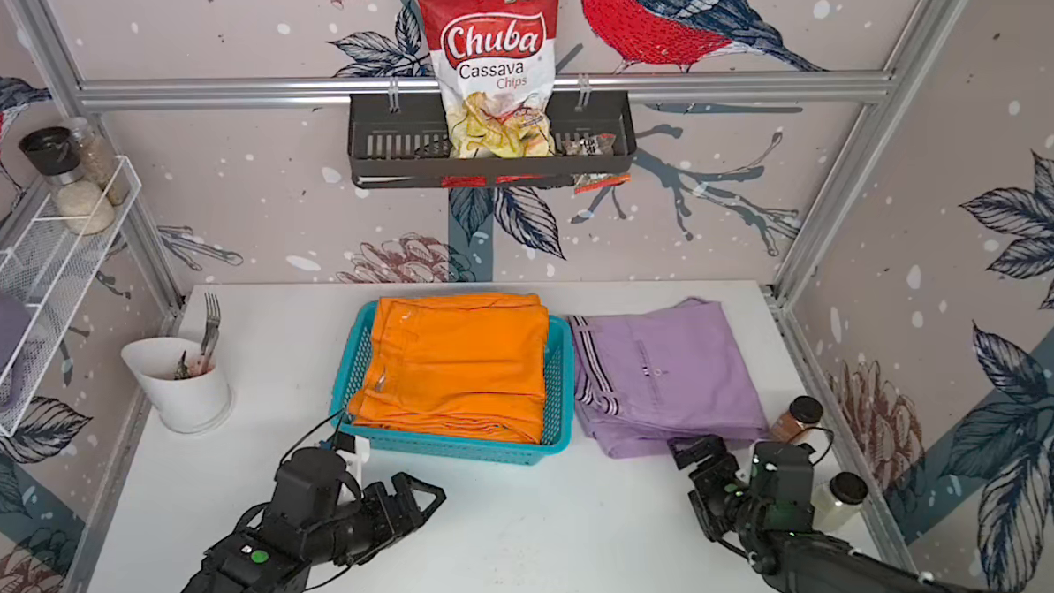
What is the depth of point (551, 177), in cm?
92.3
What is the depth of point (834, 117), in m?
1.032
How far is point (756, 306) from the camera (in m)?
1.219
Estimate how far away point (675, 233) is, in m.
1.210
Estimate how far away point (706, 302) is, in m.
1.201
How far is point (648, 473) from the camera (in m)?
1.004
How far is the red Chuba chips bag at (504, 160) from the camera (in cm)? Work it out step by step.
Edges: (456, 161), (552, 158)
True size: about 13.4 cm
Size in pixels = sqrt((552 - 456)^2 + (161 - 158)^2) = 96 px
Focal length: about 640 px
Depth = focal length * true size / size in pixels = 640 * 13.4 / 96 = 89.3 cm
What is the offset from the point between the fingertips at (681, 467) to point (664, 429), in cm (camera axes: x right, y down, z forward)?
0.9, -4.2, 9.8
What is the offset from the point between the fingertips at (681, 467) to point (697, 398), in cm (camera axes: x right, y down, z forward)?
6.7, -9.2, 11.3
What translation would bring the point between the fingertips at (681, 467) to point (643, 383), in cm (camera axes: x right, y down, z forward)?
-1.8, -11.5, 12.2
